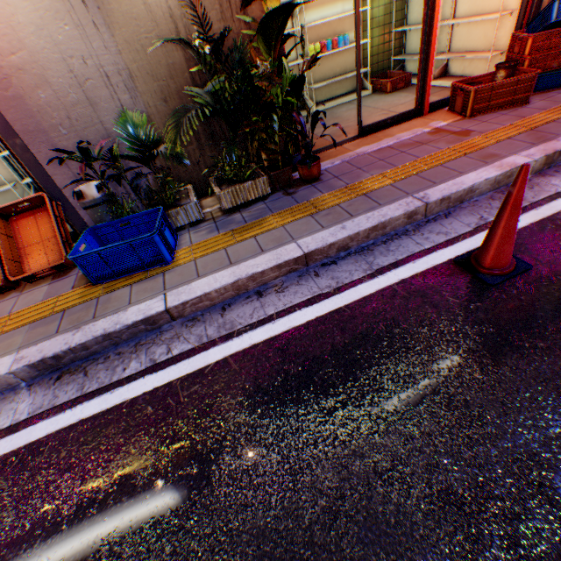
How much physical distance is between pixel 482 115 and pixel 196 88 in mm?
4191

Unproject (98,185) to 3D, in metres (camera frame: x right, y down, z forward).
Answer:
(-2.20, -1.15, 3.39)

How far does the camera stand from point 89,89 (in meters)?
3.13

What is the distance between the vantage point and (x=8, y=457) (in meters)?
2.03

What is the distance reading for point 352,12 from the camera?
5680 millimetres

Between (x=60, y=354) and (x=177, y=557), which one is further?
(x=60, y=354)

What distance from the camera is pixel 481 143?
3.57 meters

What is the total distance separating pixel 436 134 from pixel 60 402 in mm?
5459

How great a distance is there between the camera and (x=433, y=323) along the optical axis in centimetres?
209

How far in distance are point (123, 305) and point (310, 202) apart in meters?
2.35

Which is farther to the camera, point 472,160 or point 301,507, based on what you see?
point 472,160

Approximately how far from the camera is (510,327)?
1939 mm

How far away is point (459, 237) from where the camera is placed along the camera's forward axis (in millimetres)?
2705

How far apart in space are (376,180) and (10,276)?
14.5 feet

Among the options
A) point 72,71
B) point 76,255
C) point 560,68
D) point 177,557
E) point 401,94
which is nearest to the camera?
point 177,557

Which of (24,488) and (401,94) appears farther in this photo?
(401,94)

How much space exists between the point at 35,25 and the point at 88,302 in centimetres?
275

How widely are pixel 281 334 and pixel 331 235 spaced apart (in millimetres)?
1149

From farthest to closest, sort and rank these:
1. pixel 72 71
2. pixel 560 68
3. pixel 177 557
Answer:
1. pixel 560 68
2. pixel 72 71
3. pixel 177 557

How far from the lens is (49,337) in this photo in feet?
8.50

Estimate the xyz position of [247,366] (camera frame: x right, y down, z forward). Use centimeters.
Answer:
(-25, 66, 216)

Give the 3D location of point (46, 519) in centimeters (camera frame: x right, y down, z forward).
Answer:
(-141, 143, 168)

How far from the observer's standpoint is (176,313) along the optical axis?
261 cm
